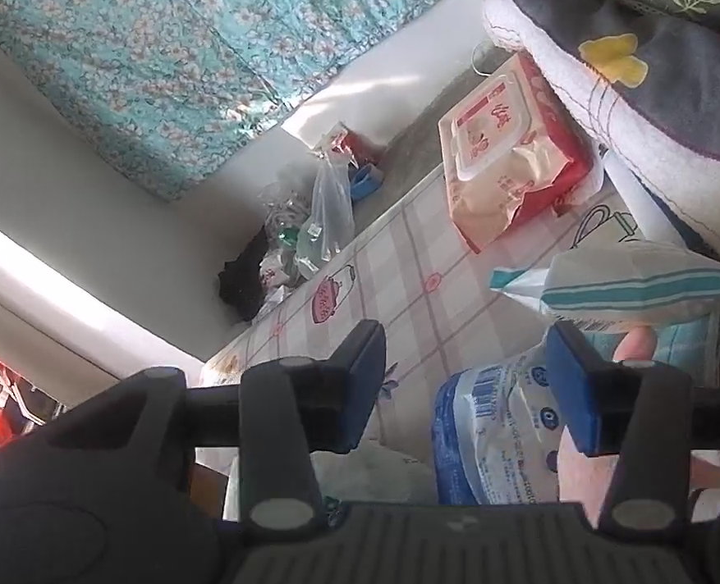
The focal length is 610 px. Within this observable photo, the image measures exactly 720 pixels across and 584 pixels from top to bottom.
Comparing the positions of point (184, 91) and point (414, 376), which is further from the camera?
point (184, 91)

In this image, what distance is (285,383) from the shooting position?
9.2cm

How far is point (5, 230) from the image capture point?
5.266 feet

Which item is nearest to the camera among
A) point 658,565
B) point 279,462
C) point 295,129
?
point 658,565

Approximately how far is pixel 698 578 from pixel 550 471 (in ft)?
0.920

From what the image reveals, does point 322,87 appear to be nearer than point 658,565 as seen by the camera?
No

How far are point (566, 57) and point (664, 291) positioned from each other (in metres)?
0.213

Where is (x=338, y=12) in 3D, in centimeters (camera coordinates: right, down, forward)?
(-8.4, -83.8, 173.3)

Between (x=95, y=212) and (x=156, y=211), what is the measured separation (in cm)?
25.8

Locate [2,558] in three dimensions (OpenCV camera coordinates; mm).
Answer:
(-38, 29, 52)

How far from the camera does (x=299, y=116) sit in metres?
1.986

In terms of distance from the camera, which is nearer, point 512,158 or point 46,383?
point 512,158

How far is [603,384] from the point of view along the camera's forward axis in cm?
9.0

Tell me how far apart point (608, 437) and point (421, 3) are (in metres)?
1.834

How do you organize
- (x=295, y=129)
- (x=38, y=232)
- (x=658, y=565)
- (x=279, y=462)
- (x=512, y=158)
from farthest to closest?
(x=295, y=129) > (x=38, y=232) > (x=512, y=158) > (x=279, y=462) > (x=658, y=565)

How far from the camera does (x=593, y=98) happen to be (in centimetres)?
36.4

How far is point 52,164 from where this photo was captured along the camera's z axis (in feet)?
6.072

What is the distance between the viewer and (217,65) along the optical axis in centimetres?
183.7

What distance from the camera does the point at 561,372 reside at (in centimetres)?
10.8

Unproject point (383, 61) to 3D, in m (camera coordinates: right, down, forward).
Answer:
(0.064, -0.725, 1.849)

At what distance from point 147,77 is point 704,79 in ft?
6.186

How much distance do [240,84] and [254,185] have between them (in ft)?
1.243

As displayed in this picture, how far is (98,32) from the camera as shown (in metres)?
1.749
